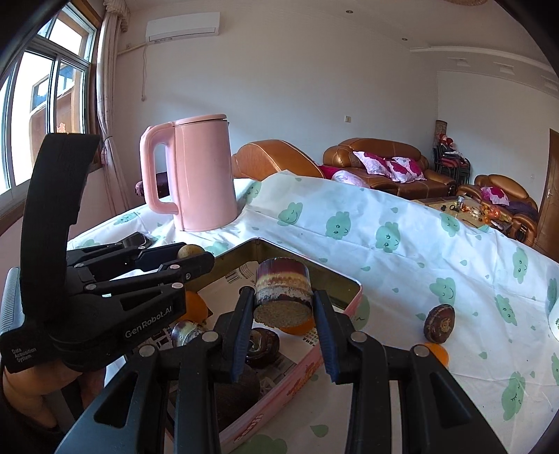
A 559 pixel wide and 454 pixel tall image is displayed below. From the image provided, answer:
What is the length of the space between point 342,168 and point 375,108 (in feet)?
4.519

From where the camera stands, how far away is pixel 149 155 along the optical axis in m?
0.284

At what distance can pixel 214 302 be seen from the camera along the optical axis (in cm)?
22.6

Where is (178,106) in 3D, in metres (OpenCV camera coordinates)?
(-1.080, -1.390, 1.706)

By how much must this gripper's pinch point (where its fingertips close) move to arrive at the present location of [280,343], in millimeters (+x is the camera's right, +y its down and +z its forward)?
(-3, 59, 54)

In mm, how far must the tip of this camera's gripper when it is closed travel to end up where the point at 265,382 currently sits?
84

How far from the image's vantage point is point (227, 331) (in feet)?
0.265

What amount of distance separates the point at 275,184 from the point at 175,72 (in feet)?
7.310

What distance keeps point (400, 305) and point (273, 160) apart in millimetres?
1190

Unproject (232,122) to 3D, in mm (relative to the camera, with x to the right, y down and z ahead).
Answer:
(-541, -1279, 2015)

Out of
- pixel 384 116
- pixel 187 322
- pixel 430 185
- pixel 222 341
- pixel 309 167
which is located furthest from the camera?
pixel 384 116

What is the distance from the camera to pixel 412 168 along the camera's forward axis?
8.016 feet

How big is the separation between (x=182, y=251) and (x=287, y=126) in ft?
8.165

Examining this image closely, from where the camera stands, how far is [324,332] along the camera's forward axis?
8.5 cm

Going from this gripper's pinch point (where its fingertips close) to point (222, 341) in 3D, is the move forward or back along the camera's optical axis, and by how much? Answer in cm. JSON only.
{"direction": "back", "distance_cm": 5.4}

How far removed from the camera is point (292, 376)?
11.8cm

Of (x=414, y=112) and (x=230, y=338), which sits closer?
(x=230, y=338)

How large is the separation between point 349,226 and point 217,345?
0.336 metres

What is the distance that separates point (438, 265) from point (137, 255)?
1.279ft

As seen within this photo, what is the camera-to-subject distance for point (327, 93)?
2214 mm

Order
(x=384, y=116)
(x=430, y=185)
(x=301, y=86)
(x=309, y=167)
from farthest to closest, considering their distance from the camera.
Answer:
(x=384, y=116) > (x=430, y=185) > (x=301, y=86) > (x=309, y=167)

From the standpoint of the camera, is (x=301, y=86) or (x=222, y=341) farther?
(x=301, y=86)

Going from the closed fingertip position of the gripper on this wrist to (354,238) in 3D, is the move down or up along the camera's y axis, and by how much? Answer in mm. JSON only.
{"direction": "up", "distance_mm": 41}

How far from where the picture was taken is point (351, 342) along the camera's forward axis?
0.233 ft

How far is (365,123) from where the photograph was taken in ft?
8.468

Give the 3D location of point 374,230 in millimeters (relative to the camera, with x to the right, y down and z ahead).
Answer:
(158, -17, 344)

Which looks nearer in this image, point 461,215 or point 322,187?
point 322,187
